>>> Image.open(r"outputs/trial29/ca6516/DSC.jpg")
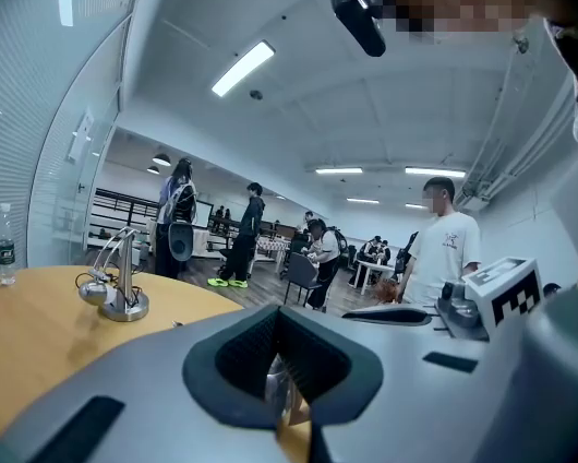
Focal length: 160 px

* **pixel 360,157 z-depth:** 14.7 feet.
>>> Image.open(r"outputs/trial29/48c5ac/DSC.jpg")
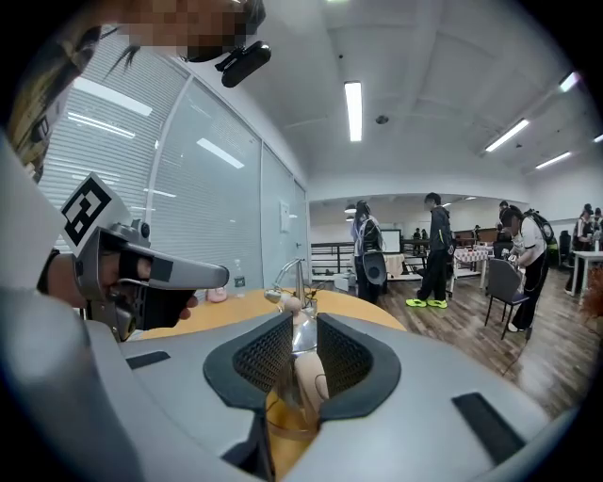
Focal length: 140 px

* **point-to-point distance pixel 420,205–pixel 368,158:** 12.3 feet.
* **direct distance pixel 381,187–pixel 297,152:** 7.4 feet.
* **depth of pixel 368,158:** 10.7 feet.
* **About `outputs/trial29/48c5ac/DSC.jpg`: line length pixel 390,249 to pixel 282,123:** 10.1 feet.
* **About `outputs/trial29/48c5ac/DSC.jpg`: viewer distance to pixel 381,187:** 10.6 feet.
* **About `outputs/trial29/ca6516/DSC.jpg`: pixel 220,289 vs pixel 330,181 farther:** Pixel 330,181.
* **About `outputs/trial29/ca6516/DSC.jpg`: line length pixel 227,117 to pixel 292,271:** 12.3 feet.
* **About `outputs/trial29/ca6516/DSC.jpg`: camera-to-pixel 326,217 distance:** 19.7 feet.
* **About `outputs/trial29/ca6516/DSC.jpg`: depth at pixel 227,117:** 10.7 feet.
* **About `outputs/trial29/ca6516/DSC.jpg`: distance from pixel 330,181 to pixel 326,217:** 4.3 feet.
